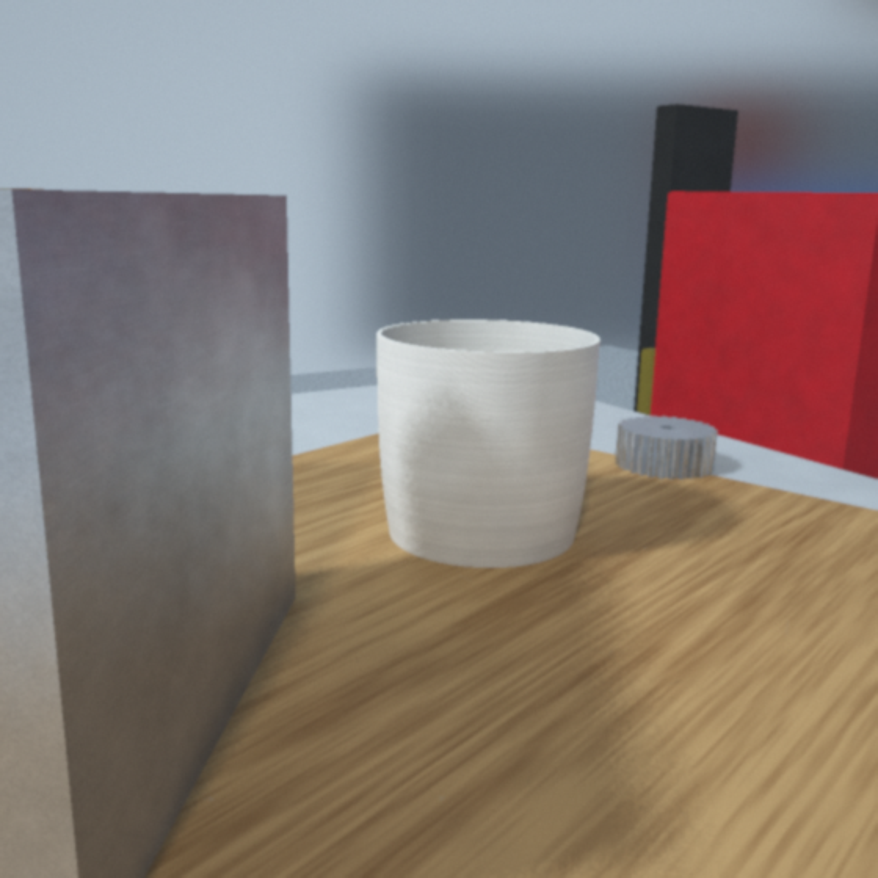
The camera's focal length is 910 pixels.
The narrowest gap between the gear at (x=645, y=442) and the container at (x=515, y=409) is 3.2 inches.
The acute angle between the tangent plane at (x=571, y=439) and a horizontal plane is 88 degrees.
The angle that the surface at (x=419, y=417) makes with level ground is 88 degrees.
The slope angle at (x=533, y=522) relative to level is 83 degrees.
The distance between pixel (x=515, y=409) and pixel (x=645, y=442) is 6.4 inches.
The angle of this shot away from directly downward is 75 degrees.
